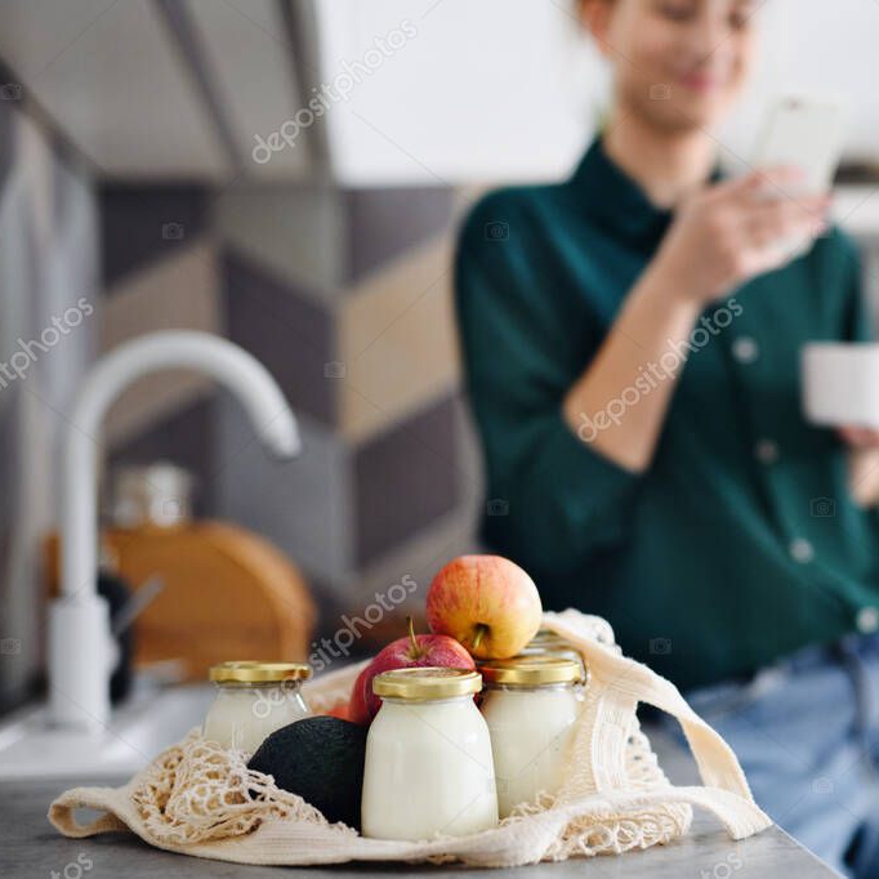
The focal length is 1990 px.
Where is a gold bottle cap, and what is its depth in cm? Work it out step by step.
Location: (427, 683)
Edges: (371, 685), (481, 682)
Span in the image = √((481 − 371)² + (685 − 682)²) = 110 px
Real span ≈ 6.2 cm
Distance from the camera = focal length × real span ÷ span in the image = 1990 × 6.2 ÷ 110 = 112.2 cm
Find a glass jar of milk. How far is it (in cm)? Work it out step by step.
Location: (428, 757)
Edges: (425, 838), (431, 666)
Span in the image = √((431 − 425)² + (838 − 666)²) = 172 px
Real span ≈ 9.7 cm
Distance from the camera = focal length × real span ÷ span in the image = 1990 × 9.7 ÷ 172 = 112.2 cm
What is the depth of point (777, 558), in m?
1.77
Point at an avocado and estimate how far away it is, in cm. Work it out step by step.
Location: (318, 764)
Edges: (271, 734), (360, 794)
Span in the image = √((360 − 271)² + (794 − 734)²) = 107 px
Real span ≈ 6.4 cm
Distance from the camera = focal length × real span ÷ span in the image = 1990 × 6.4 ÷ 107 = 119.0 cm
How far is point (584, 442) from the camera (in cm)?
172.5
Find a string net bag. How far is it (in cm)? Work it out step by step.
Location: (535, 831)
Edges: (54, 821), (735, 758)
Span in the image = √((735 − 54)² + (821 − 758)²) = 684 px
Real span ≈ 40.5 cm
Distance from the camera = focal length × real span ÷ span in the image = 1990 × 40.5 ÷ 684 = 117.8 cm
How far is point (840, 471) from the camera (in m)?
1.90
